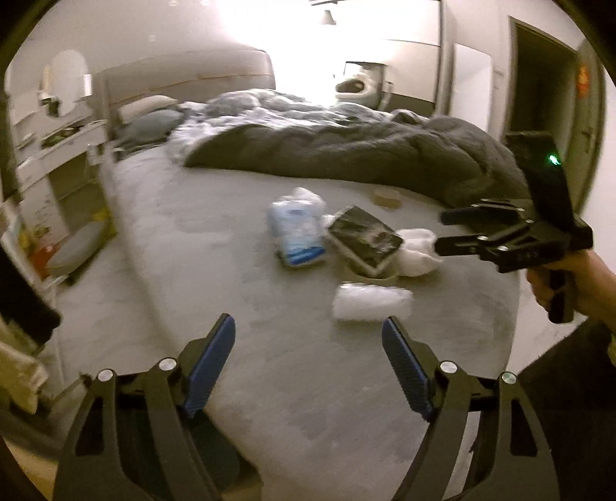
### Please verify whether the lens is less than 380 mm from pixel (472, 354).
yes

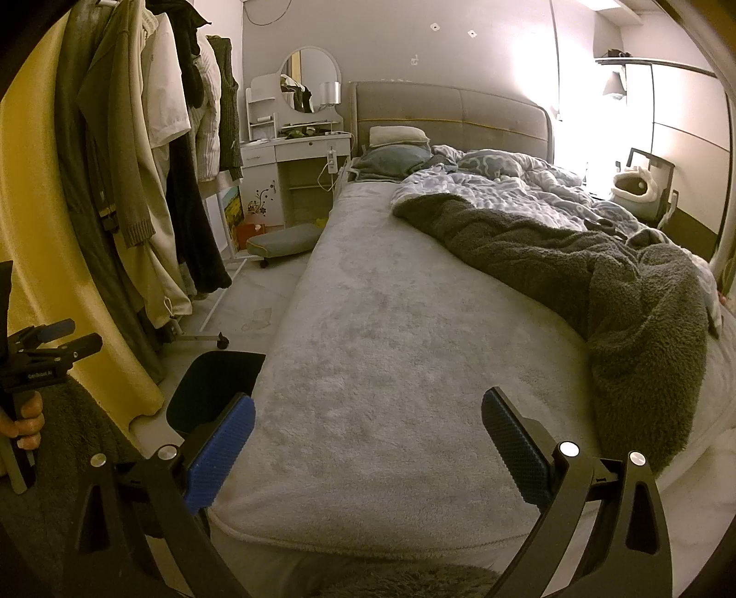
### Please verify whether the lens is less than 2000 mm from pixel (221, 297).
yes

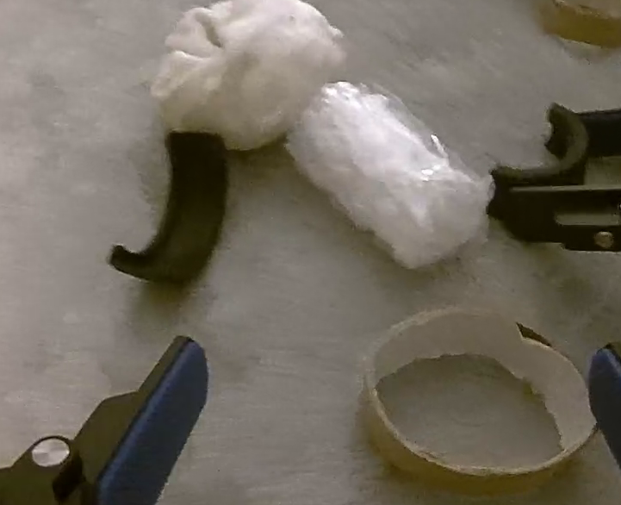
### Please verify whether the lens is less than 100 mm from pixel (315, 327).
no

